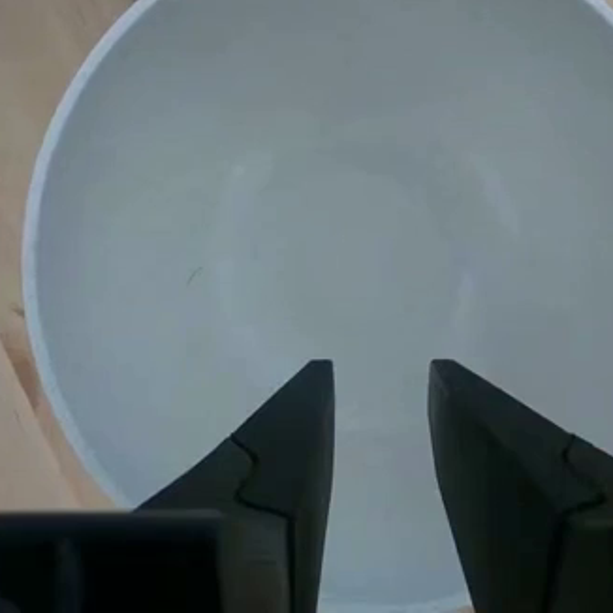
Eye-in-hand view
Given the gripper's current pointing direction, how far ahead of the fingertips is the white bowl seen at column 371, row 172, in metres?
0.135
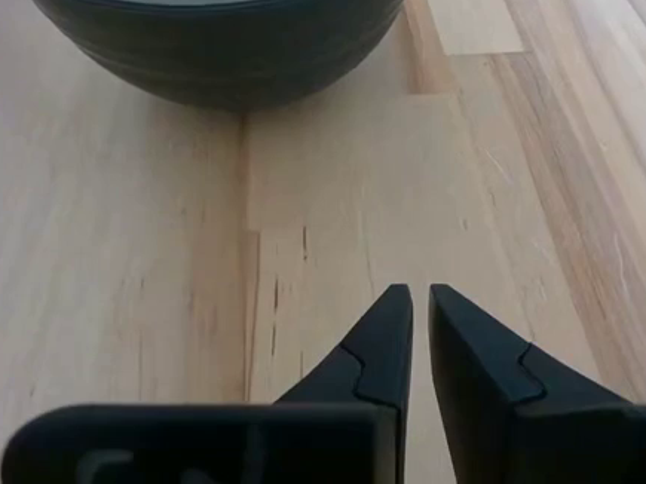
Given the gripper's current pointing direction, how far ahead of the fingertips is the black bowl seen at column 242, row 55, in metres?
0.062
